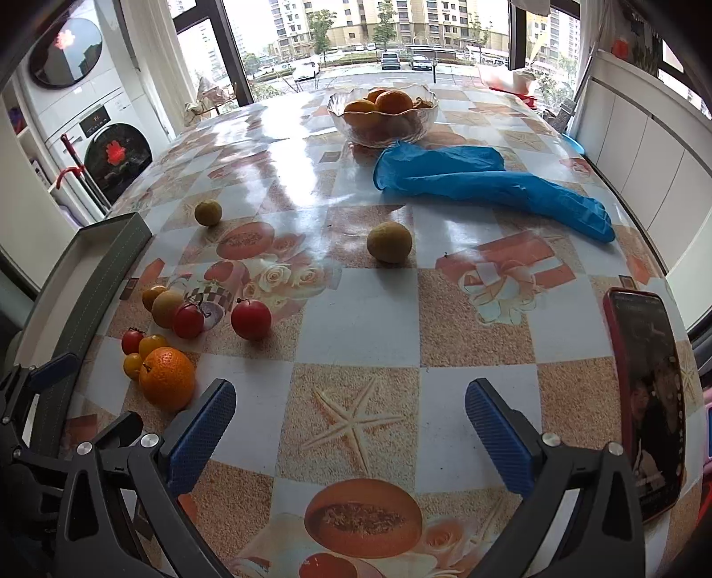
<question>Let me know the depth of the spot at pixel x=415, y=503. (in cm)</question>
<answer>9.5</answer>
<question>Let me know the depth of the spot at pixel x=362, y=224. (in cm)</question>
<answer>19.2</answer>
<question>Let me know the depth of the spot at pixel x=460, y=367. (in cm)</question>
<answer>12.7</answer>
